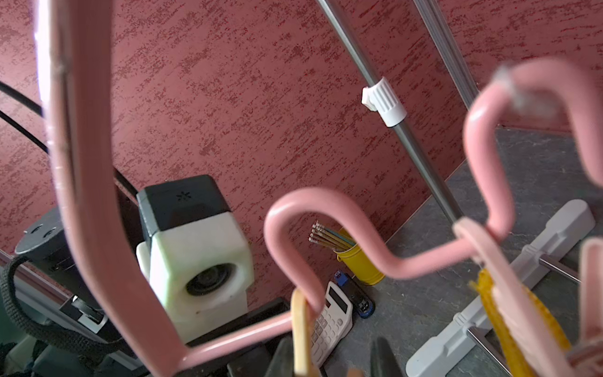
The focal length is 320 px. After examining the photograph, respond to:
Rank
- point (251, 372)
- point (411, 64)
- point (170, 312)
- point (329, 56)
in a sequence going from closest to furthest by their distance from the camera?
point (170, 312)
point (251, 372)
point (329, 56)
point (411, 64)

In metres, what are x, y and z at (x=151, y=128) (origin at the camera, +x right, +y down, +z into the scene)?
(-0.302, -0.116, 0.683)

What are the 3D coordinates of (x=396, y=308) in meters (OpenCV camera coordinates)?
(0.202, 0.232, 0.647)

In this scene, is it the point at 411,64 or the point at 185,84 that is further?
the point at 411,64

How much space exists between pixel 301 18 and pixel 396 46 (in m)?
0.25

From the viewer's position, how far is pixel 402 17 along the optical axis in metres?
0.76

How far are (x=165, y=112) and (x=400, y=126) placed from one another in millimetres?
510

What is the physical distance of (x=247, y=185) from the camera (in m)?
0.76

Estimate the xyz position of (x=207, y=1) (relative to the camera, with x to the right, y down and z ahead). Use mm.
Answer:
(-185, -354, 653)

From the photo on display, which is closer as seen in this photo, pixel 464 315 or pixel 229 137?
pixel 464 315

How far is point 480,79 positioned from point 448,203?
0.55 metres

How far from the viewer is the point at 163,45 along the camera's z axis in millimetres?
653

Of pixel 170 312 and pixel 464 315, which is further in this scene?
pixel 464 315

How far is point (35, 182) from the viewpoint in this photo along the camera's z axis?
65.8 centimetres

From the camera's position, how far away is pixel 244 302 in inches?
5.86

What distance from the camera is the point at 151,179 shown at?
705 mm

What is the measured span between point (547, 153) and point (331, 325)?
599 millimetres

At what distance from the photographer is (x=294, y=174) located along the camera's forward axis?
77.9cm

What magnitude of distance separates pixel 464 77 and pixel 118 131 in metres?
0.83

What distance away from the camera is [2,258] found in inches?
26.18

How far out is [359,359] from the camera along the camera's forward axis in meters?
0.63

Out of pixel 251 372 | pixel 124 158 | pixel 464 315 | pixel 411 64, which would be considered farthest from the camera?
pixel 411 64

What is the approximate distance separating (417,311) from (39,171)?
766mm
